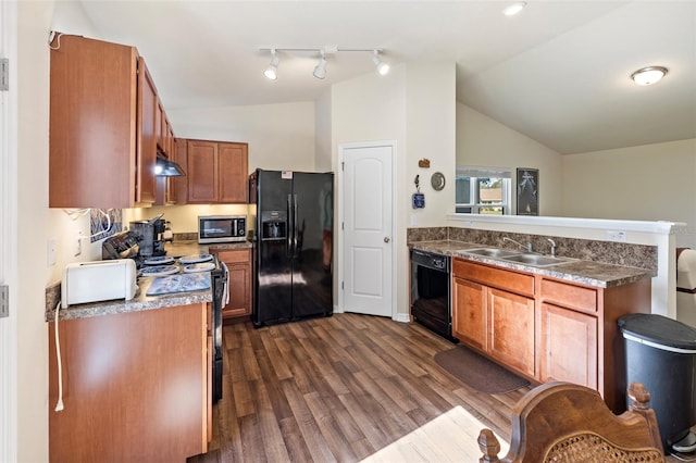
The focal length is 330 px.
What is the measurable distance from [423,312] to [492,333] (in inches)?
36.8

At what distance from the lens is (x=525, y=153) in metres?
5.70

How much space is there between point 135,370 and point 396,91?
141 inches

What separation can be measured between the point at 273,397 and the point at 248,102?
3.68m

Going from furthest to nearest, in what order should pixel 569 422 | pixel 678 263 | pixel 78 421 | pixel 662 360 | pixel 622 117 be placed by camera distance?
pixel 622 117 → pixel 678 263 → pixel 662 360 → pixel 78 421 → pixel 569 422

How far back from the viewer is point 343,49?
10.3ft

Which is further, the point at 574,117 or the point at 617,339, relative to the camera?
the point at 574,117

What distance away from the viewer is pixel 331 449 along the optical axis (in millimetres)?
1832

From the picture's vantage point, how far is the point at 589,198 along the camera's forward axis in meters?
5.68

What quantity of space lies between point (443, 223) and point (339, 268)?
141 centimetres

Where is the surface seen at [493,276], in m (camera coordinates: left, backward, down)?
(-1.21, -2.71, 0.38)

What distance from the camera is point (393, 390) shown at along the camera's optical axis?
95.0 inches

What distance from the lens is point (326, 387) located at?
8.07 ft

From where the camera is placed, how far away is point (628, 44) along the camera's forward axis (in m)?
3.17

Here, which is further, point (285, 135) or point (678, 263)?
point (285, 135)

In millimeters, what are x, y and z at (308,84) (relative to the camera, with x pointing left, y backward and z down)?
(485, -3979, -1801)

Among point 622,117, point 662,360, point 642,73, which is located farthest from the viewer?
point 622,117

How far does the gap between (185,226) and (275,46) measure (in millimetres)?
2589

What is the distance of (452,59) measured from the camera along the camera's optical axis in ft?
12.4

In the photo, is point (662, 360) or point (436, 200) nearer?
point (662, 360)

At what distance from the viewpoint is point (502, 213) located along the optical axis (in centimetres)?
561

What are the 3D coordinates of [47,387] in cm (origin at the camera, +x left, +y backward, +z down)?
(133, -144, 69)

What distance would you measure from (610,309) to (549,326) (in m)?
0.39
